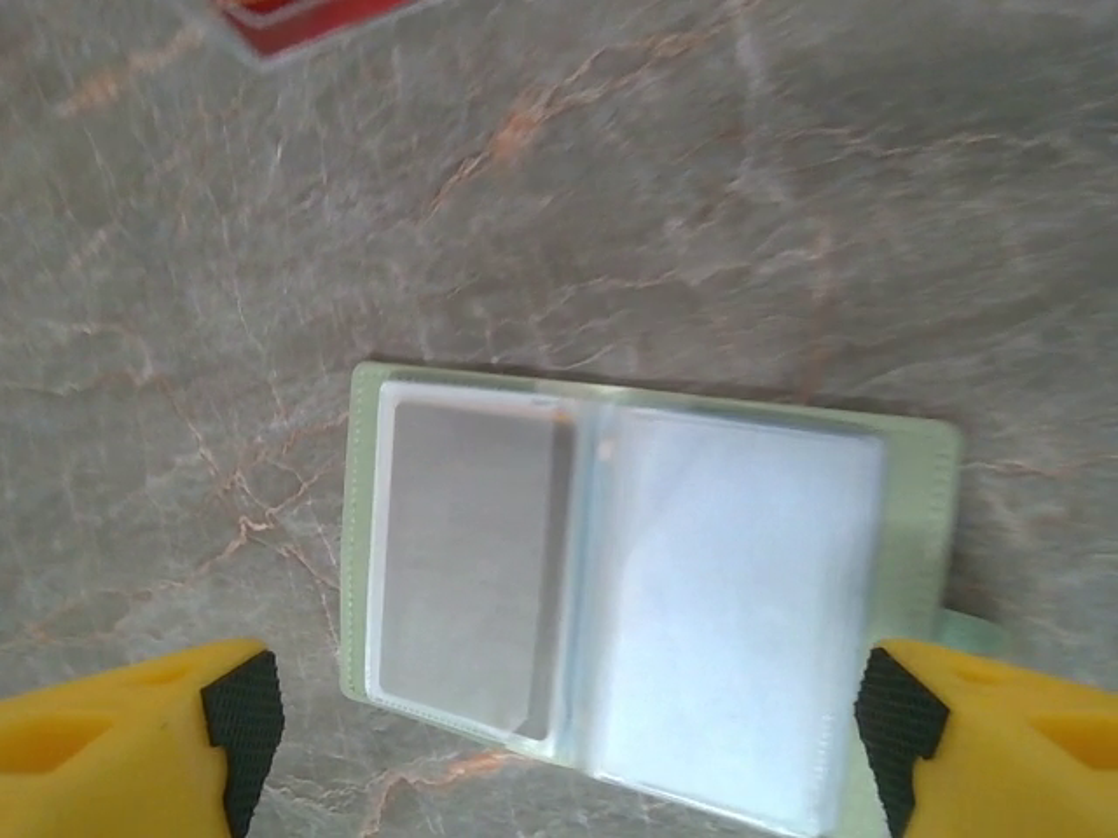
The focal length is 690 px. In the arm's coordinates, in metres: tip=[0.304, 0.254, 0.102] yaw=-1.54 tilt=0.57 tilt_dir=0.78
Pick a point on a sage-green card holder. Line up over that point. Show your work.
Sage-green card holder: pixel (647, 603)
Where the gripper would land: (695, 544)
Gap right in the picture: about -0.011 m
Gap up in the picture: about -0.016 m
Picture right, in the arm's axes = (cos(yaw), sin(yaw)) = (cos(-1.54), sin(-1.54)) = (0.031, -1.000)
Picture up, in the arm's axes = (-sin(yaw), cos(yaw)) = (1.000, 0.031)
Move = gap right * picture right + gap up * picture up = -0.011 * (0.031, -1.000) + (-0.016) * (1.000, 0.031) = (-0.016, 0.011) m
New position = tip + move = (0.304, 0.254) + (-0.016, 0.011) = (0.288, 0.265) m
Length of the move = sqrt((-0.016)^2 + 0.011^2) = 0.019 m
Lined up already (within 0.02 m)? 0.019 < 0.02, so yes
